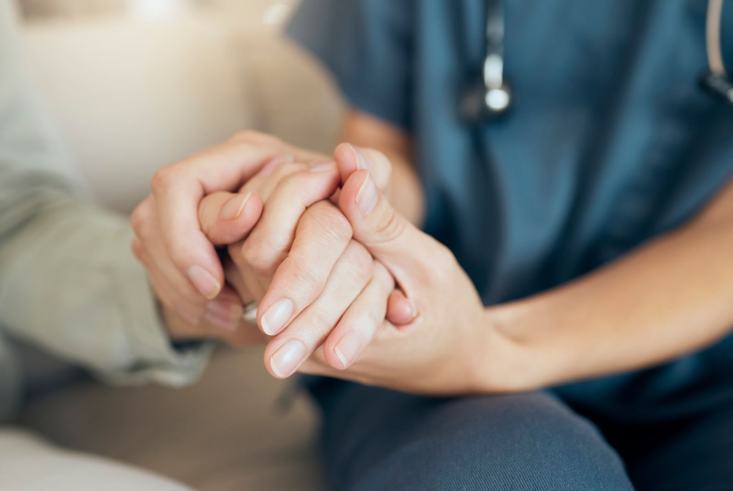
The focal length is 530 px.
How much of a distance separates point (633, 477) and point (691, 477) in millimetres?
60

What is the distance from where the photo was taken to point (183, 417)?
55 cm

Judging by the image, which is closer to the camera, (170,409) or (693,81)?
(693,81)

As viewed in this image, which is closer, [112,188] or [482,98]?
[482,98]

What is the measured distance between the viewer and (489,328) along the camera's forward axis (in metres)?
0.35

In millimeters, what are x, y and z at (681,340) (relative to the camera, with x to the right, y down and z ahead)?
(230, 70, 385)

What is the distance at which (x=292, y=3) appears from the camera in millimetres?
893

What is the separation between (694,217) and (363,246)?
0.29 meters

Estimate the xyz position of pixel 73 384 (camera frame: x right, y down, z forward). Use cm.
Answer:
(-33, 16, 60)

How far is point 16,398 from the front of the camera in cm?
49

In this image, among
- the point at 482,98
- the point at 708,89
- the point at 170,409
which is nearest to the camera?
the point at 708,89

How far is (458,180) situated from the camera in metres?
0.50

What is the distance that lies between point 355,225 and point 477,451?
0.49ft

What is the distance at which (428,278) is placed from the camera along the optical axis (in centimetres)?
29

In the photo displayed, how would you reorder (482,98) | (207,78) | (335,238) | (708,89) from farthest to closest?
(207,78)
(482,98)
(708,89)
(335,238)

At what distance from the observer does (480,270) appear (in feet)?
1.66

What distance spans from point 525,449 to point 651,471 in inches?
6.3

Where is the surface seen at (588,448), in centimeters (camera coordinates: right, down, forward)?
(13, 12, 30)

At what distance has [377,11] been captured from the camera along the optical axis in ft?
1.68

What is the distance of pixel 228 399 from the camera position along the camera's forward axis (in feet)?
1.90

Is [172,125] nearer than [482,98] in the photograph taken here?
No

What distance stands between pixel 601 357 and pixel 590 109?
22 cm

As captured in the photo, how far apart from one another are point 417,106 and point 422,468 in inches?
13.3
